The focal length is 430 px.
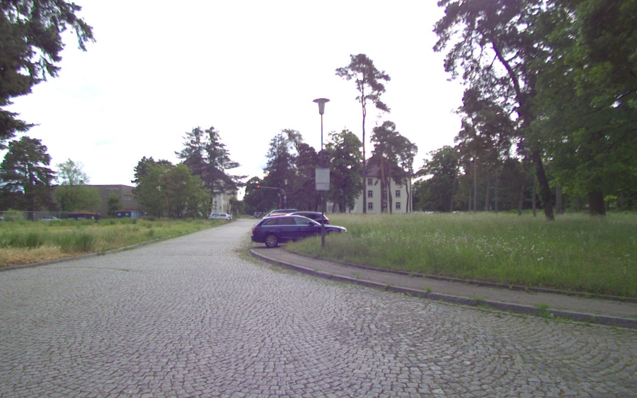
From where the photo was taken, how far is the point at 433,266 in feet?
34.6

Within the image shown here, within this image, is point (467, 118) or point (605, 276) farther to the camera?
point (467, 118)

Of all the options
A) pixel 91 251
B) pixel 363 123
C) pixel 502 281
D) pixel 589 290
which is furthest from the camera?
pixel 363 123

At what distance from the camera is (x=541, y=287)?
8.44 metres

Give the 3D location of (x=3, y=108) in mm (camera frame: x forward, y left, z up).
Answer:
(13861, 10674, 2989)

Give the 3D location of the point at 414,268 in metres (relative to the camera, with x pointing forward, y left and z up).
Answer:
(10.80, -2.37, -1.68)

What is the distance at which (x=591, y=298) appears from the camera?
767 centimetres

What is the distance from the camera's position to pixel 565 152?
113ft

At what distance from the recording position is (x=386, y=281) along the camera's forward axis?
10077mm

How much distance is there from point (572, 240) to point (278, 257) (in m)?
11.3

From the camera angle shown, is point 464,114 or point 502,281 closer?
point 502,281

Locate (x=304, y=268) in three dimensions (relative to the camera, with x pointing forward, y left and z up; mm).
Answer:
(12243, 414, -1948)

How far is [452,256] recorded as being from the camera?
10799 mm

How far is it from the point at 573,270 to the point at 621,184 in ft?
105

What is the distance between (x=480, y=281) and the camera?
362 inches

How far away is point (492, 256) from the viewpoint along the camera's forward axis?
10.5 meters

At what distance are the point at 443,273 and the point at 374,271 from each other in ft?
6.32

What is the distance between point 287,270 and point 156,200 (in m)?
63.1

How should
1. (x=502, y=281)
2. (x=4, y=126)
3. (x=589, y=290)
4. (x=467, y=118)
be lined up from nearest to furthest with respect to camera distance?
(x=589, y=290) < (x=502, y=281) < (x=4, y=126) < (x=467, y=118)

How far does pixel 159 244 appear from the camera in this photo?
24888 millimetres

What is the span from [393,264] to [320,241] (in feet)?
17.3

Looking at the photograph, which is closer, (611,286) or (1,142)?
(611,286)

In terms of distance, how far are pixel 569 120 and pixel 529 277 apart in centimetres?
1426
